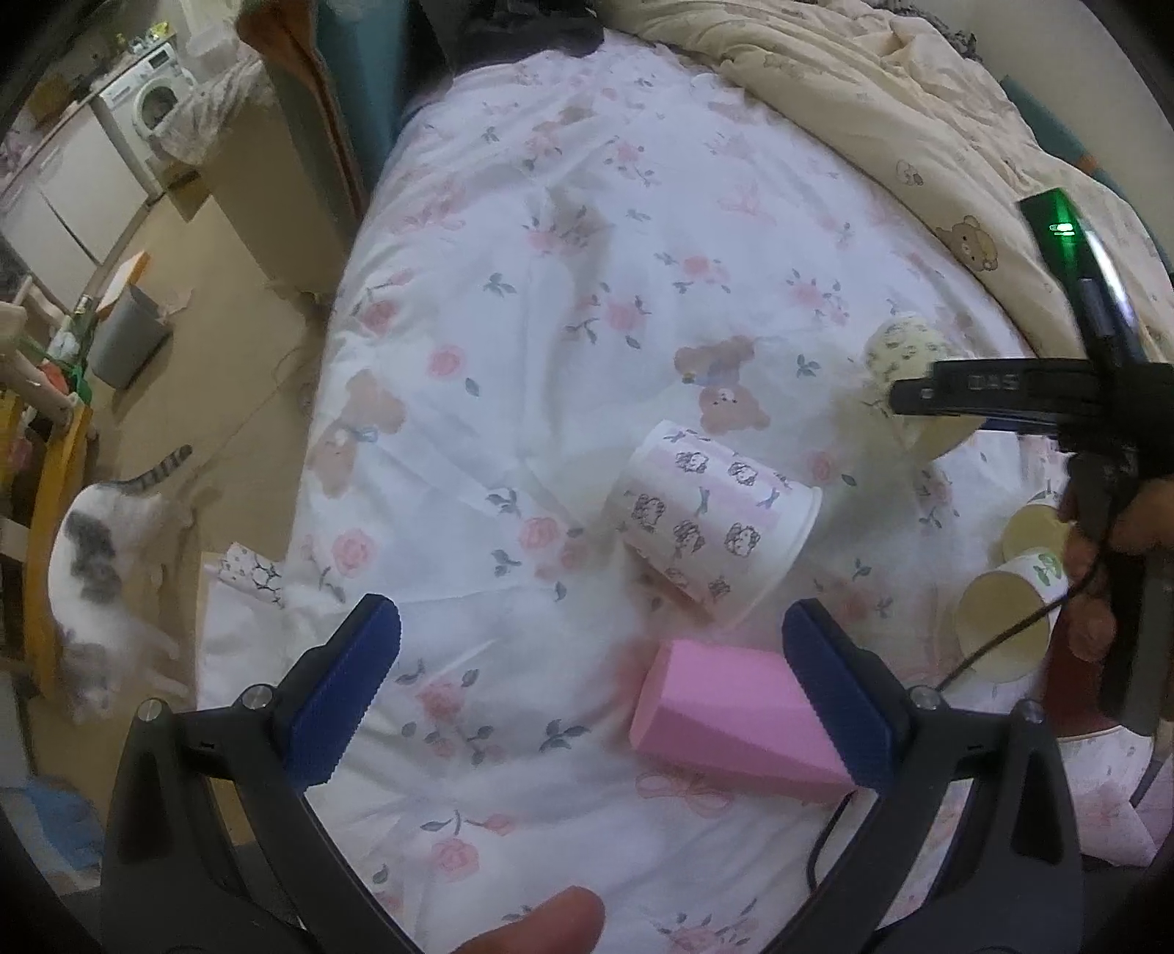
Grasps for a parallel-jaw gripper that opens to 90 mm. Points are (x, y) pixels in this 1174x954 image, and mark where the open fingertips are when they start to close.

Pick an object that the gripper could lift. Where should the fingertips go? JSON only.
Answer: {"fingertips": [[645, 611], [759, 443]]}

